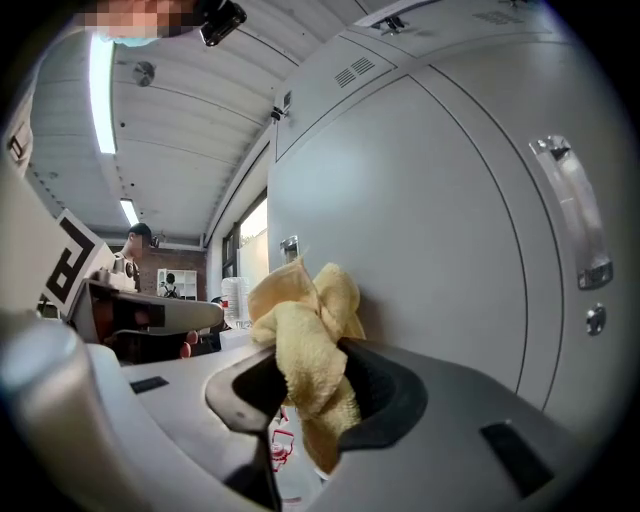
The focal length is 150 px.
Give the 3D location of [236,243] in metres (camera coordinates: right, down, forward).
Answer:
(-1.542, -0.303, 2.591)

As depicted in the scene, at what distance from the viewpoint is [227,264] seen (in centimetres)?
286.8

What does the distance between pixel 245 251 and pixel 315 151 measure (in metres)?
2.42

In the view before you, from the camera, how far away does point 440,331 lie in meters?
0.08

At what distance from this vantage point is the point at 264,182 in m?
1.78

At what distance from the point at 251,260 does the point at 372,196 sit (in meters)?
2.22

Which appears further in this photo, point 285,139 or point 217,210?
point 217,210

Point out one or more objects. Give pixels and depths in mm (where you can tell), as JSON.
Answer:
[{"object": "door", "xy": [440, 220], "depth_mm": 87}, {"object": "cloth", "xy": [299, 344]}]

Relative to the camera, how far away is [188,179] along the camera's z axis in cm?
161.9

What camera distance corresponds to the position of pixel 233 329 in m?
1.11

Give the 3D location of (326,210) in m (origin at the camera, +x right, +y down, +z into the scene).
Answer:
(0.008, -0.055, 0.163)

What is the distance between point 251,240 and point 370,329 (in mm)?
2309

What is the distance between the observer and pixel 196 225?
9.241 ft

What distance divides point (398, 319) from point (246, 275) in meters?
2.42

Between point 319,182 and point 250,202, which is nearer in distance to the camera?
point 319,182

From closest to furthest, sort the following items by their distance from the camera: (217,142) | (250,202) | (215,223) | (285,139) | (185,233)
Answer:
(285,139), (217,142), (250,202), (215,223), (185,233)

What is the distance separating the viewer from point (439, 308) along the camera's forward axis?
0.09 meters

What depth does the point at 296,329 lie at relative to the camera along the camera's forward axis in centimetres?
7.7
